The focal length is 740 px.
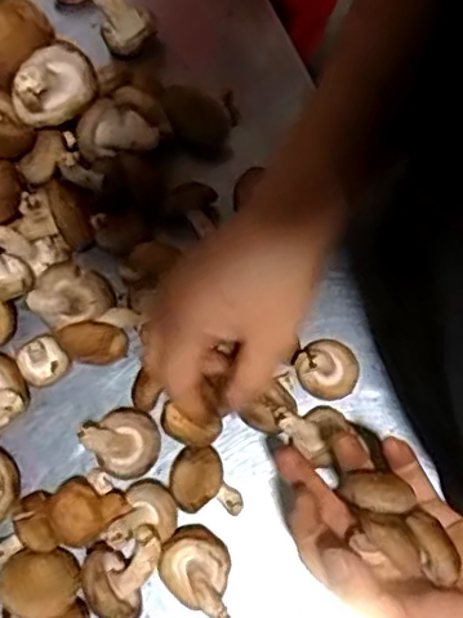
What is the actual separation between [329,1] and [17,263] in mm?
498

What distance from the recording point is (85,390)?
0.485m

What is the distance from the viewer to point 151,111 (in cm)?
49.9

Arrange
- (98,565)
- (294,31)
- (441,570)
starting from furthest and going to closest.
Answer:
(294,31)
(98,565)
(441,570)

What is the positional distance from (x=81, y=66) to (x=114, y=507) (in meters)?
0.269

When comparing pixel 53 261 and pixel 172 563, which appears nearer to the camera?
pixel 172 563

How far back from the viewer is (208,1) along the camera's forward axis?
596 millimetres

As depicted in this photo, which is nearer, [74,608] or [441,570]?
[441,570]

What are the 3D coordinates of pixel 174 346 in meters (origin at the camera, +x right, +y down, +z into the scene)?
(-0.027, 0.018, 0.365)

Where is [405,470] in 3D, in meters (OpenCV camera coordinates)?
(0.093, 0.086, 0.389)

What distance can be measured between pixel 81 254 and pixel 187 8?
0.236 metres

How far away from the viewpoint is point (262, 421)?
17.78 inches

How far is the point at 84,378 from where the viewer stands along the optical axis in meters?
0.486

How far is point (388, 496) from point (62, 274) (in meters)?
0.244

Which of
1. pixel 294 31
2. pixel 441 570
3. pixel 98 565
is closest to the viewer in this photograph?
pixel 441 570

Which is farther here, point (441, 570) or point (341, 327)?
point (341, 327)

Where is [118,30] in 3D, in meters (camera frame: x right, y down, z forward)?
(-0.081, -0.201, 0.537)

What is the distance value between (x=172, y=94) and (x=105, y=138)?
64 millimetres

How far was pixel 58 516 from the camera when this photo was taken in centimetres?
42.9

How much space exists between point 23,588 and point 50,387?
0.121m

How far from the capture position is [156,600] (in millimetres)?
450

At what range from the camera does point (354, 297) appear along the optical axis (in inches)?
19.09

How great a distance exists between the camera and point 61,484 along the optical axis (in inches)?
18.47
